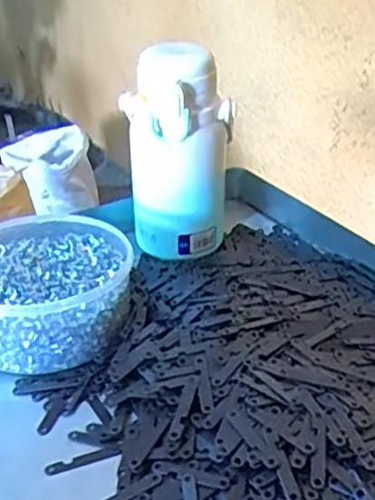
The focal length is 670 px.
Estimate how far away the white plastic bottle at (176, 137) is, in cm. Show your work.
Opposite edges: (168, 42), (196, 258)
True span ≈ 21.0 cm
Span in the image = √((196 − 168)² + (258 − 42)²) = 218 px
Depth = focal length × true span / span in the image = 670 × 21.0 / 218 = 64.5 cm
